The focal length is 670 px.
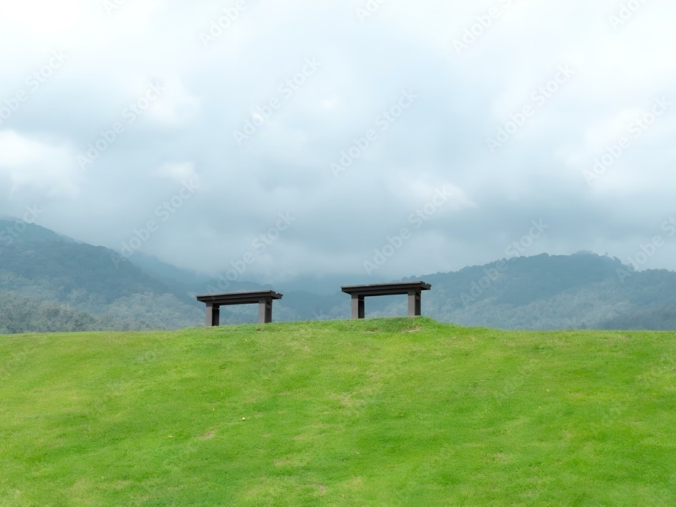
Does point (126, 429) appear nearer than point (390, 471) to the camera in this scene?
No

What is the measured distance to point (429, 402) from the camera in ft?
70.4

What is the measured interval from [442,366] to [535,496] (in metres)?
8.71

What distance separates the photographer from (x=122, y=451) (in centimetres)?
1970

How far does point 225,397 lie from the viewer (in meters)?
23.0

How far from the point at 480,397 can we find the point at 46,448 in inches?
531

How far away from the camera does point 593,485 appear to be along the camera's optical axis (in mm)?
16116

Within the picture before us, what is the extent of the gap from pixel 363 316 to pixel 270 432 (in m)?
14.0

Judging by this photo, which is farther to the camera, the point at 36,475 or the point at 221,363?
the point at 221,363

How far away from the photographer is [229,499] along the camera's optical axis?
55.0ft

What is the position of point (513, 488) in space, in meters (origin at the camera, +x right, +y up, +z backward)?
(4.23, -5.67, -16.30)

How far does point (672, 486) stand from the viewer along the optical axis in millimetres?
15815

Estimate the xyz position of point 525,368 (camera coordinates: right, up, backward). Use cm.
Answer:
(656, -402, -2365)

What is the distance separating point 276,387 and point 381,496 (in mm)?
7972

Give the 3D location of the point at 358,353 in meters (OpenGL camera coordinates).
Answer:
(0.82, -3.94, -26.37)

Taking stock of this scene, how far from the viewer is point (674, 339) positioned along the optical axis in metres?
25.7

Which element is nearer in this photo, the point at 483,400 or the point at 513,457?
the point at 513,457

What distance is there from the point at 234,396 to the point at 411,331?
912cm

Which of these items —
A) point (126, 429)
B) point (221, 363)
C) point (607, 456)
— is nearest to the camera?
point (607, 456)

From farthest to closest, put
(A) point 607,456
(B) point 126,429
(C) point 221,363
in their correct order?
1. (C) point 221,363
2. (B) point 126,429
3. (A) point 607,456

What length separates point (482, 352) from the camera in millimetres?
25581

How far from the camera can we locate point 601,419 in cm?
1929

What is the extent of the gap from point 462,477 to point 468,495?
0.80 meters
